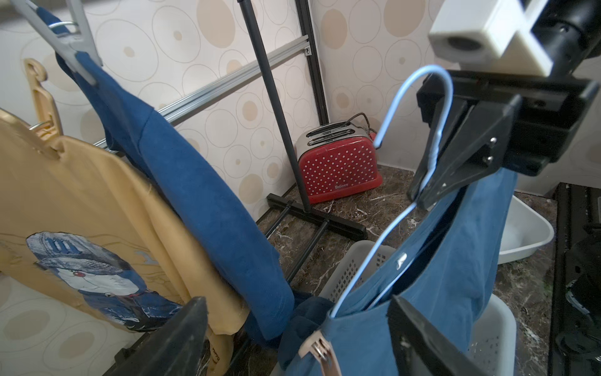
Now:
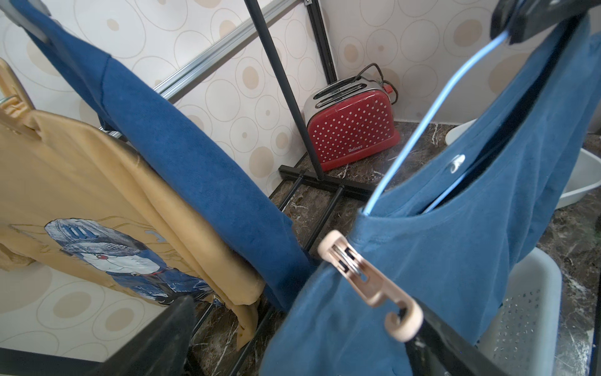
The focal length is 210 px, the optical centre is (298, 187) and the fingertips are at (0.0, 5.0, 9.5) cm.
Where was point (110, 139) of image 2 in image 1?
[129, 167]
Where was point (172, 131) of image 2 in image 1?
[192, 170]
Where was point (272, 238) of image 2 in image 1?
[263, 269]
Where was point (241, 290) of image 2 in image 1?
[224, 319]
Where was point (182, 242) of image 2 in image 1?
[175, 266]
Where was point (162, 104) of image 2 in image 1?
[187, 148]
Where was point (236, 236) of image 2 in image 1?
[232, 266]
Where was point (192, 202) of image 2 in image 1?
[198, 233]
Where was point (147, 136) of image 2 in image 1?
[171, 173]
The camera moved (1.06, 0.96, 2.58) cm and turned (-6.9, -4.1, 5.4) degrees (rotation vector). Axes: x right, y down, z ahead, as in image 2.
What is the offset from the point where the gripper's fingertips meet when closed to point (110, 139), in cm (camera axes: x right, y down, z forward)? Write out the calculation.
In image 1: (129, 167)
Lens distortion: small
Without the rotation = (129, 167) rotated by (6.9, 4.1, -5.4) degrees = (148, 158)
Shift in x = 148 − 110 = 38 px
Pixels from centre = 148 − 298 = -150 px
Depth = (focal length × move right − pixels from centre × move ahead) ÷ shift = (210 × 1.06 − (-150) × 2.58) ÷ 38 = (222.6 − (-387)) ÷ 38 = 609.6 ÷ 38 = 16.0 cm
Right of the camera ≈ -14.3 cm
Down from the camera ≈ -3.5 cm
From the fingertips = (right, down, depth) − fingertips = (-14.3, -3.5, 16.0) − (0.0, 5.0, 9.5) = (-14.3, -8.5, 6.5) cm
Between the fingers? no
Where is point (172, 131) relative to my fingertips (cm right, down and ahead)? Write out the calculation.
In image 1: (192, 170)
Lens distortion: small
Without the rotation = (192, 170) rotated by (6.9, 4.1, -5.4) degrees = (207, 154)
Shift in x = 207 − 172 = 35 px
Pixels from centre = 207 − 298 = -91 px
Depth = (focal length × move right − pixels from centre × move ahead) ÷ shift = (210 × 1.06 − (-91) × 2.58) ÷ 35 = (222.6 − (-234.78)) ÷ 35 = 457.38 ÷ 35 = 13.1 cm
Right of the camera ≈ -7.8 cm
Down from the camera ≈ -3.3 cm
From the fingertips = (right, down, depth) − fingertips = (-7.8, -3.3, 13.1) − (0.0, 5.0, 9.5) = (-7.8, -8.3, 3.6) cm
Between the fingers? no
